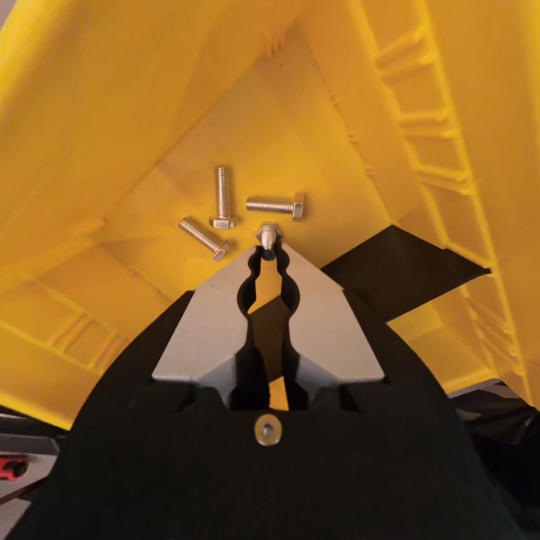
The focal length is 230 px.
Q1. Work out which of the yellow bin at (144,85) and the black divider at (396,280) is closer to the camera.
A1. The yellow bin, it seems.

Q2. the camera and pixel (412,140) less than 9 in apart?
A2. Yes.

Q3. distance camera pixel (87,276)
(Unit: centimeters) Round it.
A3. It's roughly 15 cm from the lens.

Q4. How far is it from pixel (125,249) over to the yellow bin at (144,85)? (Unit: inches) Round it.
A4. ~5 in

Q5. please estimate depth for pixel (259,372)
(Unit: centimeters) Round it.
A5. Somewhere near 15 cm.

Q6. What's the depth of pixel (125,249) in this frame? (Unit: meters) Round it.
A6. I'd estimate 0.18 m.

